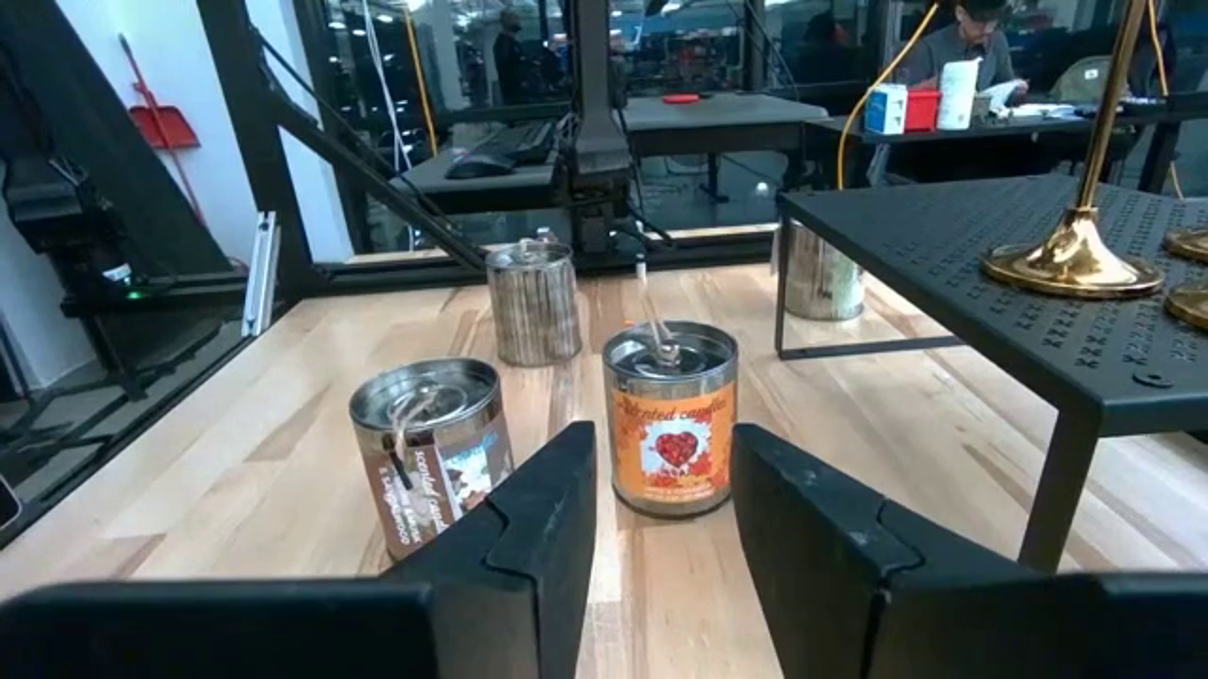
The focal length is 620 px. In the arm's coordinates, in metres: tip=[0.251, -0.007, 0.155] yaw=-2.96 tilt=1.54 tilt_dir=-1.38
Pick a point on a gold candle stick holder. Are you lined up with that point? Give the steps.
Gold candle stick holder: pixel (1067, 266)
Spot straight below the gripper: below the image
Offset right in the image: about 0.180 m
Offset up in the image: about 0.158 m
Image right, in the arm's axes = (cos(yaw), sin(yaw)) = (cos(-2.96), sin(-2.96)) = (-0.984, -0.181)
Image up, in the arm's axes = (-sin(yaw), cos(yaw)) = (0.181, -0.984)
Move = offset right * image right + offset up * image up = 0.180 * (-0.984, -0.181) + 0.158 * (0.181, -0.984) = (-0.149, -0.188) m
Target = tip + move = (0.251, -0.007) + (-0.149, -0.188) = (0.102, -0.195) m
Distance to move = sqrt((-0.149)^2 + (-0.188)^2) = 0.240 m
Lined up (within 0.02 m)? 0.240 >= 0.02, so no
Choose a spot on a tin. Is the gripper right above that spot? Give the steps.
Tin: pixel (435, 398)
Spot straight below the gripper: below the image
Offset right in the image: about -0.109 m
Offset up in the image: about 0.186 m
Image right, in the arm's axes = (cos(yaw), sin(yaw)) = (cos(-2.96), sin(-2.96)) = (-0.984, -0.181)
Image up, in the arm's axes = (-sin(yaw), cos(yaw)) = (0.181, -0.984)
Move = offset right * image right + offset up * image up = -0.109 * (-0.984, -0.181) + 0.186 * (0.181, -0.984) = (0.141, -0.163) m
Target = tip + move = (0.251, -0.007) + (0.141, -0.163) = (0.392, -0.170) m
Distance to move = sqrt(0.141^2 + (-0.163)^2) = 0.216 m
Lined up (within 0.02 m)? 0.216 >= 0.02, so no
